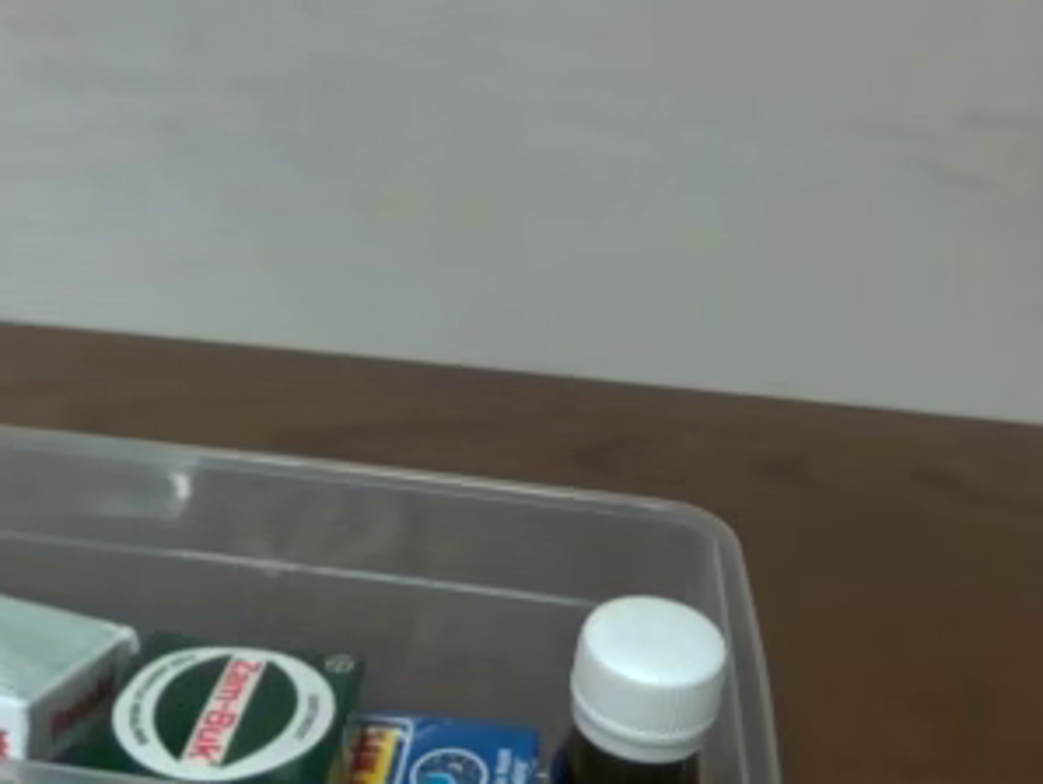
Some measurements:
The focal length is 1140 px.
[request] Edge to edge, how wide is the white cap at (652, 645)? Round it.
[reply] roughly 0.03 metres
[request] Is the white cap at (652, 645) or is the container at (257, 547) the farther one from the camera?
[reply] the container
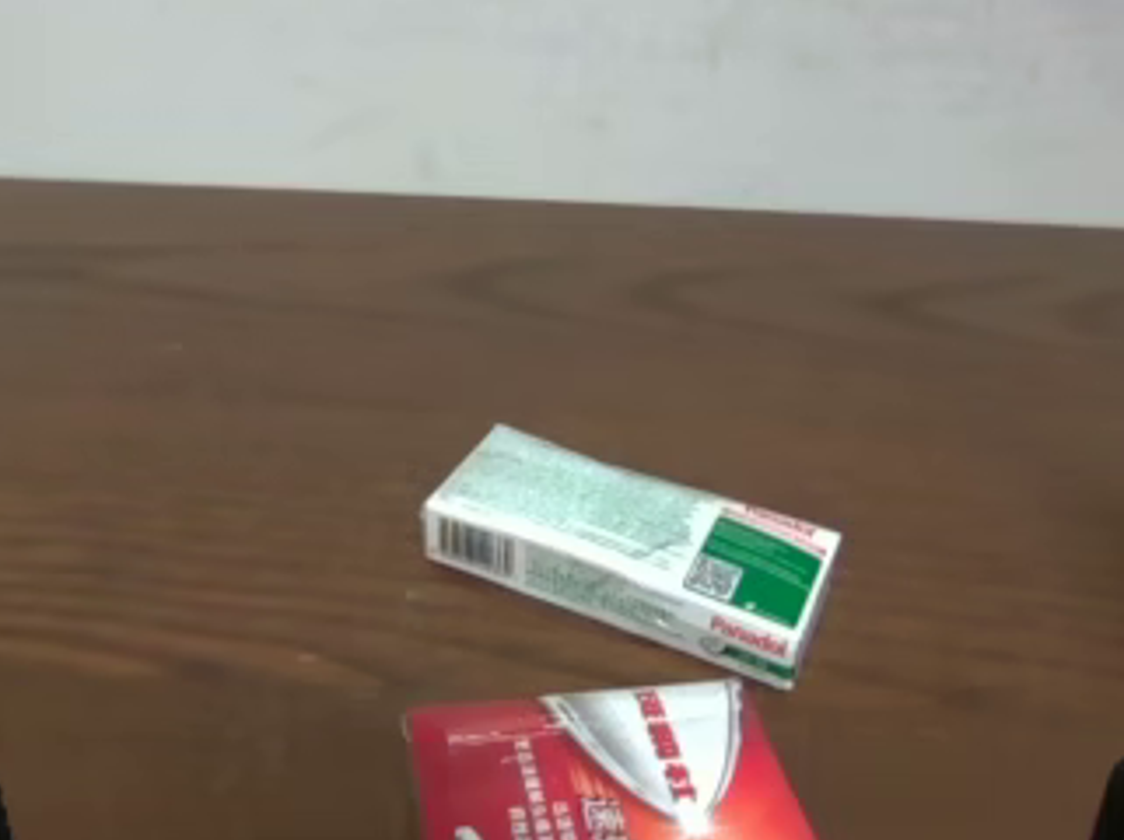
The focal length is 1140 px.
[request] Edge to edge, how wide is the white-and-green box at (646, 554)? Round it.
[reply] roughly 0.05 metres
